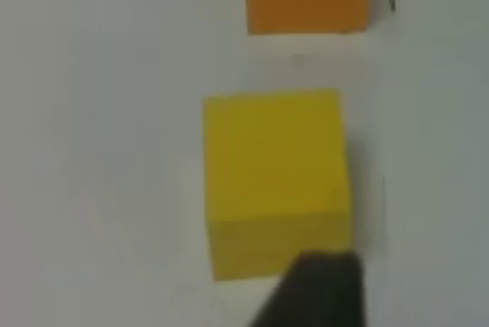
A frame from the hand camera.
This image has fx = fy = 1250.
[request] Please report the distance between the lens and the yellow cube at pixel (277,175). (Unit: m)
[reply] 0.35 m.
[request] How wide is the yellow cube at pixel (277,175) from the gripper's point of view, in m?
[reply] 0.04 m.
